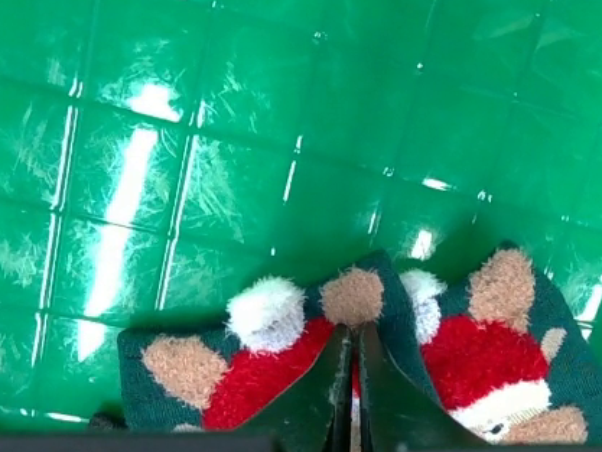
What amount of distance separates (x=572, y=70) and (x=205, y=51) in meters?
0.092

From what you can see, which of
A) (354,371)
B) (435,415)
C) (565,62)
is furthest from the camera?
(565,62)

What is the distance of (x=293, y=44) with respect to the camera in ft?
0.455

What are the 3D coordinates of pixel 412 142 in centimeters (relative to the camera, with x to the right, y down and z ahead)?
(2.8, -2.1, 14.4)

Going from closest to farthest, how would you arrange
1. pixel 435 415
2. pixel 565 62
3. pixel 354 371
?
pixel 435 415, pixel 354 371, pixel 565 62

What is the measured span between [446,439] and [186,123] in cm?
9.7

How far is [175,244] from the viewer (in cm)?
14.7

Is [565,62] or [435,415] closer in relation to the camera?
[435,415]

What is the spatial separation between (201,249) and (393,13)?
0.246 feet

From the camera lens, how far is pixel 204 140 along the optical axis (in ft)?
0.468

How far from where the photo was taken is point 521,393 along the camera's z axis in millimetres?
143

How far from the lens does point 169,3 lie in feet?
0.447

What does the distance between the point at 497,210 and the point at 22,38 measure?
122 millimetres

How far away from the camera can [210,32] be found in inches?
5.42

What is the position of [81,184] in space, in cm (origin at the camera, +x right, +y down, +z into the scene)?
(-5.3, -1.0, 14.3)

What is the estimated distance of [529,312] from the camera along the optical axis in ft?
0.472

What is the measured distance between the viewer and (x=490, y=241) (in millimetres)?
150

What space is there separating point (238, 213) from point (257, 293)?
0.84 inches

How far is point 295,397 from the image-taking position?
9.4 centimetres

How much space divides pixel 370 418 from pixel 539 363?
8.0 cm

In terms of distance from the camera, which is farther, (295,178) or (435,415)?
(295,178)

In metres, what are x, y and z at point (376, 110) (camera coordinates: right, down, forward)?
(0.019, -0.029, 0.142)
